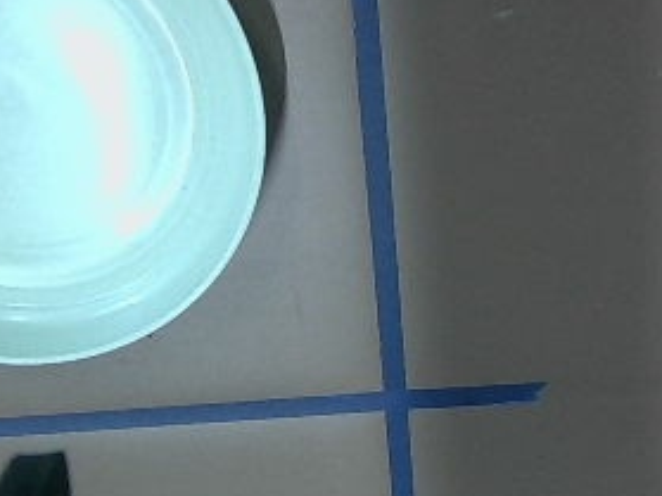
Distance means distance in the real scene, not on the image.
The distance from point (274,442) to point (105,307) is ten centimetres.
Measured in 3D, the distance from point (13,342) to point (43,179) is seven centimetres.
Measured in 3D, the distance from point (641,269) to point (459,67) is eleven centimetres.
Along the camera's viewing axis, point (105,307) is forty-four centimetres out.
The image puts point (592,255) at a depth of forty-four centimetres.
